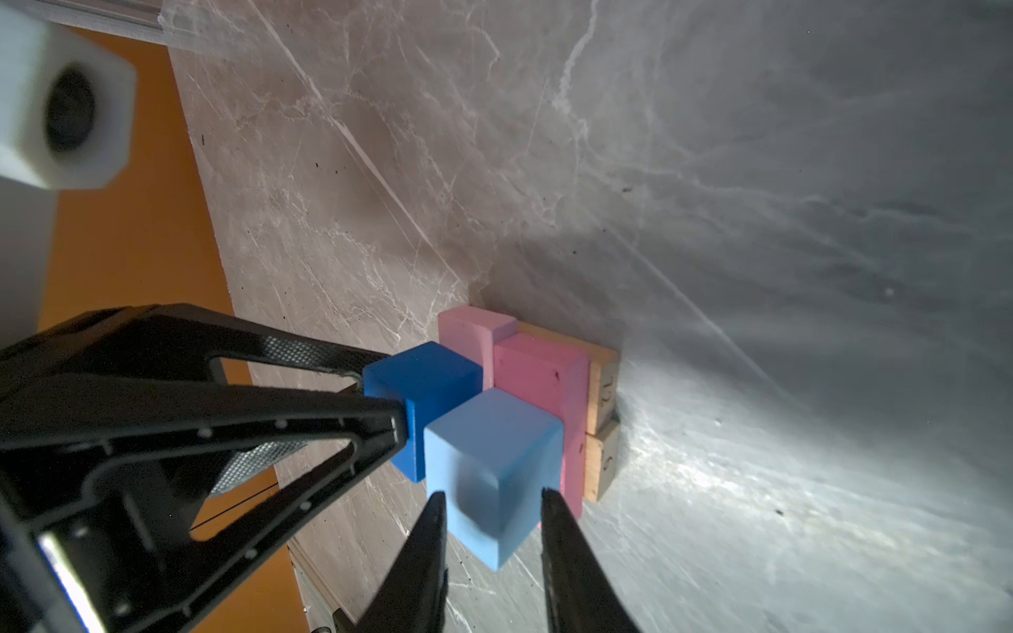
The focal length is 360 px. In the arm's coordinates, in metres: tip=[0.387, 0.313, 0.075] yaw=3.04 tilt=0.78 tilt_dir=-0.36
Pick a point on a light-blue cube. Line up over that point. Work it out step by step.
Light-blue cube: at (494, 432)
Spot straight below the gripper: (491, 510)
Offset right in the image ≈ -0.007 m
Offset up in the image ≈ 0.014 m
Image right, in the arm's axes = (cos(yaw), sin(yaw)) = (cos(3.04), sin(3.04)) = (-0.995, 0.101)
Image up, in the arm's axes = (-sin(yaw), cos(yaw)) = (-0.101, -0.995)
Move = offset right × image right + offset up × image up = -0.007 × (-0.995, 0.101) + 0.014 × (-0.101, -0.995) = (0.006, -0.015) m
Goal = tip + move = (0.387, 0.313) + (0.006, -0.015) = (0.393, 0.298) m
Distance to move = √(0.006² + (-0.015)²) = 0.016 m
Lined up already (within 0.02 m)? 0.016 < 0.02, so yes
